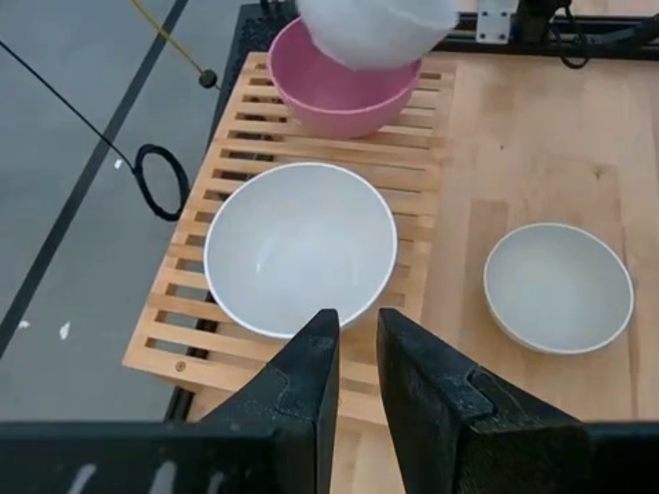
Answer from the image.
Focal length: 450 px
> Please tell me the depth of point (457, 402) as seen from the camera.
62 mm.
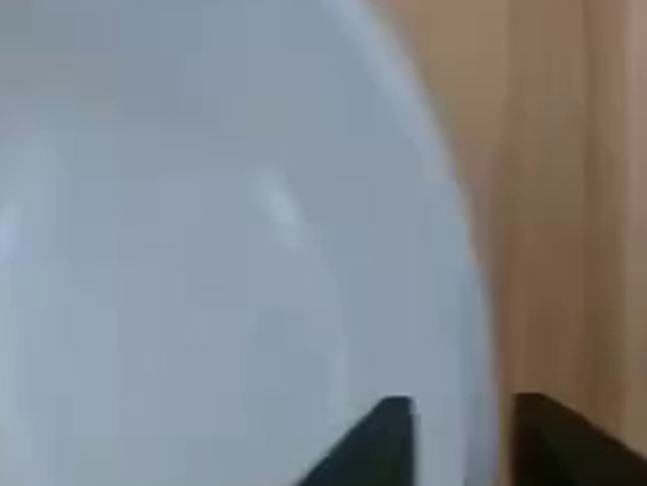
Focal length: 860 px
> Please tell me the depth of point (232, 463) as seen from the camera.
146 mm.
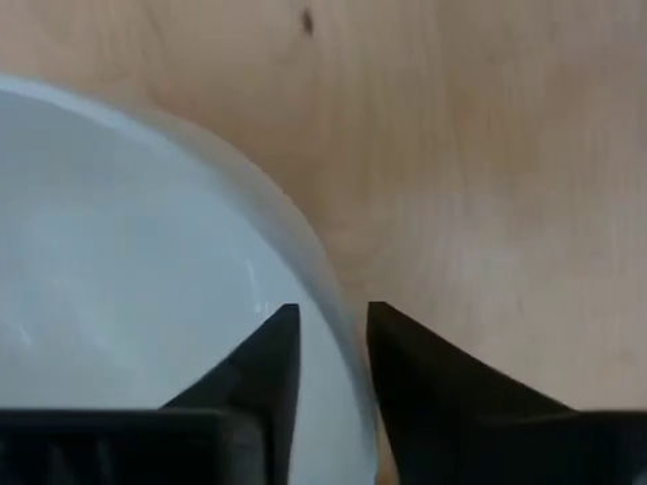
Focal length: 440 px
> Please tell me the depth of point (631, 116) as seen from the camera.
126 mm.
